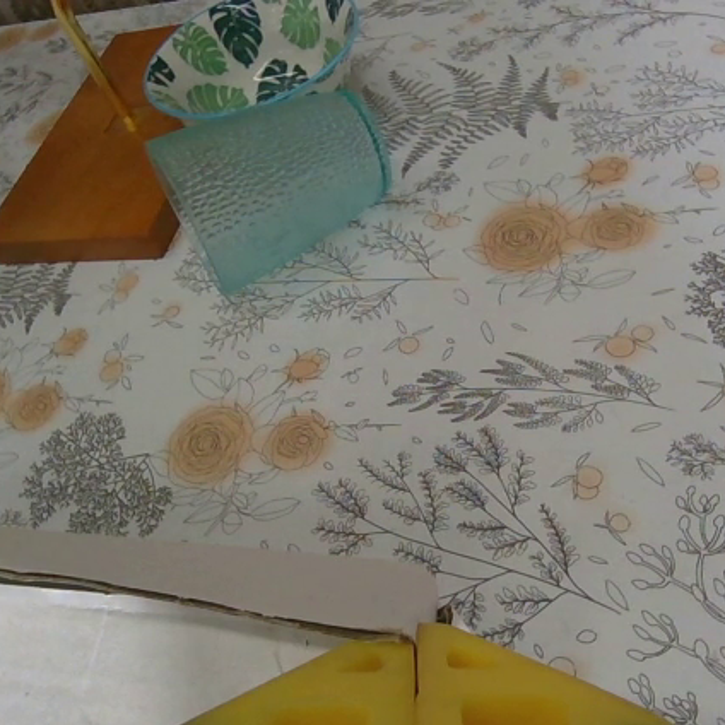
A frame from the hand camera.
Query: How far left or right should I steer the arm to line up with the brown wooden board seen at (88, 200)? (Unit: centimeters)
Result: 18.3 cm left
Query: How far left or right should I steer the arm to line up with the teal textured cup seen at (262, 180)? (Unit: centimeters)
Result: 6.2 cm left
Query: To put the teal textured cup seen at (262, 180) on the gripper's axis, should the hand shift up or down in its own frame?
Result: up
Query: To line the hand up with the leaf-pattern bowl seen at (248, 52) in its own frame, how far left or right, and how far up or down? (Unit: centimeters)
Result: 9.5 cm left, 9.9 cm up
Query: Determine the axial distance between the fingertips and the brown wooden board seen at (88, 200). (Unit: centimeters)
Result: 33.1 cm
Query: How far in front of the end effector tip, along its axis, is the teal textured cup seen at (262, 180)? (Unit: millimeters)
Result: 236 mm
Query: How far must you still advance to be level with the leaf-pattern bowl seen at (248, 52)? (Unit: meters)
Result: 0.391 m
